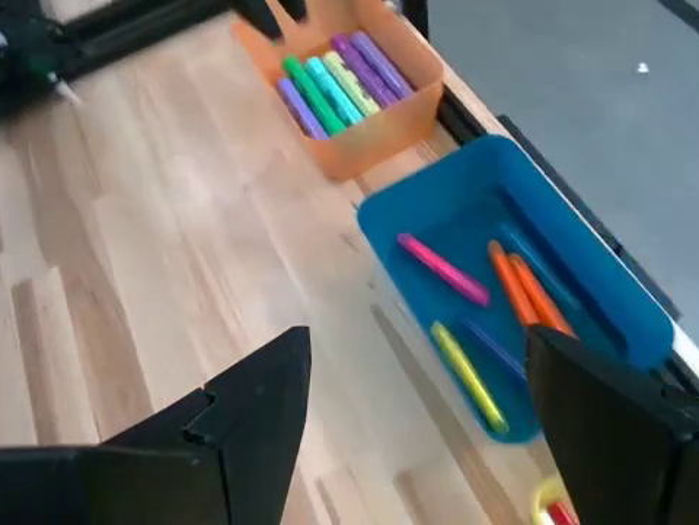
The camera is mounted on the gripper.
sideways and up-down TCP shift to the orange bin at (391, 130) (inches) ... left 0.0 and up 0.8
sideways and up-down TCP shift to the green highlighter at (326, 121) (inches) ... left 2.3 and up 1.0
sideways and up-down TCP shift to the marker at (342, 73) (inches) ... left 1.8 and up 2.6
the marker at (342, 73) depth value (inches) ... 17.7
remaining stroke from the jaw tips to the green highlighter at (326, 121) (inches) ... 14.0
fingers to the orange bin at (391, 130) forward along the tool axis (inches) ... 12.1
